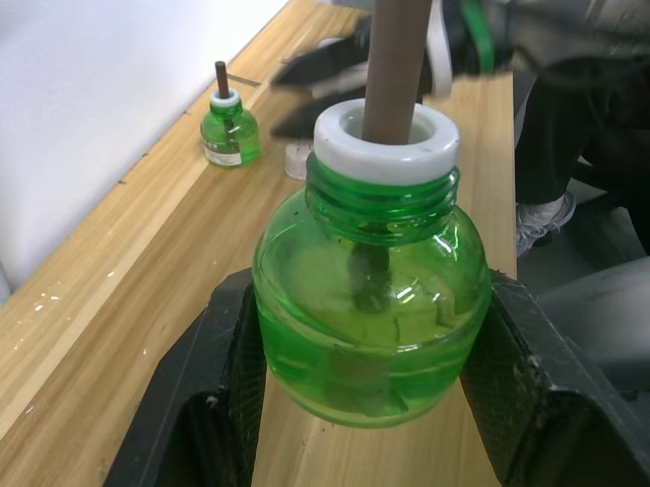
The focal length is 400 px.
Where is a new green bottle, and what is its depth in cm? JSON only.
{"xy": [229, 127], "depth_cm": 28.2}
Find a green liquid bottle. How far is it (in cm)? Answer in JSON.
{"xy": [371, 273], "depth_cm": 6.3}
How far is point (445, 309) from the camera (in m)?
0.065
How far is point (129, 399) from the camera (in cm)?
20.3
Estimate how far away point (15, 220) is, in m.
0.227
